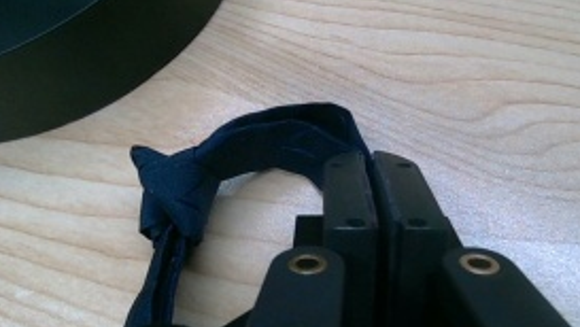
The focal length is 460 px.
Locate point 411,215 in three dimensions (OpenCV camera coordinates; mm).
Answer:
(21, 9, 77)

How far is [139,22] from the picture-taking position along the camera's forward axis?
4.98 inches

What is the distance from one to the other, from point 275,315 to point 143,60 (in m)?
0.099

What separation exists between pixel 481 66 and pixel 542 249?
0.054 metres

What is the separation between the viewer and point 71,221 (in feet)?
0.408

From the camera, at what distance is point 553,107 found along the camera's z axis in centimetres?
11.7

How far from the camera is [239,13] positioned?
0.150 meters

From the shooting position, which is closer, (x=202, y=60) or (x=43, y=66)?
(x=43, y=66)

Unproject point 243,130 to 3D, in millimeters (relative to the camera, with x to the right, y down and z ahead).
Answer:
(-9, -7, 95)

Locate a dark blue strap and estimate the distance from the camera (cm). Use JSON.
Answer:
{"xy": [230, 149], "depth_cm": 9.7}

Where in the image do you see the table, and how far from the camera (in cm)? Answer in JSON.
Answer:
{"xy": [570, 58], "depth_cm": 12.3}

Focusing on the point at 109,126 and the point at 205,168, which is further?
the point at 109,126

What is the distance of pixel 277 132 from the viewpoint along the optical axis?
3.84 inches

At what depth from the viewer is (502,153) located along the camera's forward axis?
11.3 centimetres

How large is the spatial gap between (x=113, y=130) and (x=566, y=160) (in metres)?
0.122

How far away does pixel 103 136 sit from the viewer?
13.5 cm

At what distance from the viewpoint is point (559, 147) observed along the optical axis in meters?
0.112

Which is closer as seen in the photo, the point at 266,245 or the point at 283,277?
the point at 283,277

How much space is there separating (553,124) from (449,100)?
2.7 cm

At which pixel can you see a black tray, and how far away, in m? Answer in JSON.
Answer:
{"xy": [81, 39], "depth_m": 0.119}
